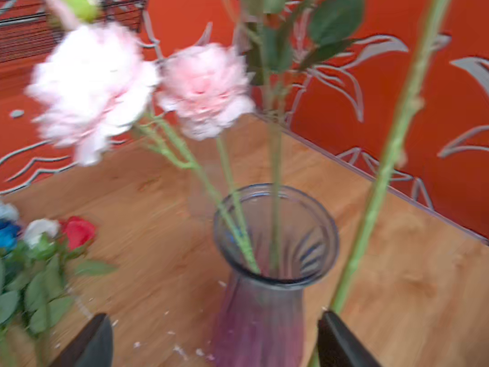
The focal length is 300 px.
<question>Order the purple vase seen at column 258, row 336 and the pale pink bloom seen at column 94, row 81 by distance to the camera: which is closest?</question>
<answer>The pale pink bloom.</answer>
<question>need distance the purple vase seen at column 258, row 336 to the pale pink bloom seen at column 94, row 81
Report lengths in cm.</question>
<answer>25.0 cm.</answer>
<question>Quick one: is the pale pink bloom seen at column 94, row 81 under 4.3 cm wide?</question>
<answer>No.</answer>
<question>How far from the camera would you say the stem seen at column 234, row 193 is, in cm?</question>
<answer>26.1 cm.</answer>
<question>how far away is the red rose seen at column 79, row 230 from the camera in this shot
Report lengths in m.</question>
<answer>0.478 m.</answer>
